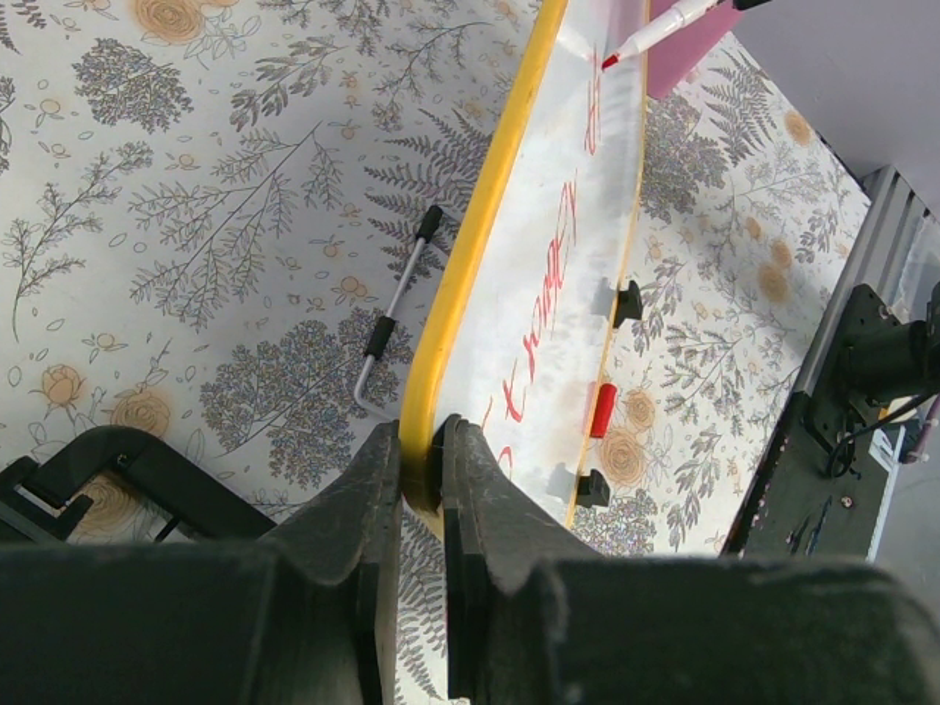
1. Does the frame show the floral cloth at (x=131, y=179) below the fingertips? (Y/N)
N.
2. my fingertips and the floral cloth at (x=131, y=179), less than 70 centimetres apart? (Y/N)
Y.
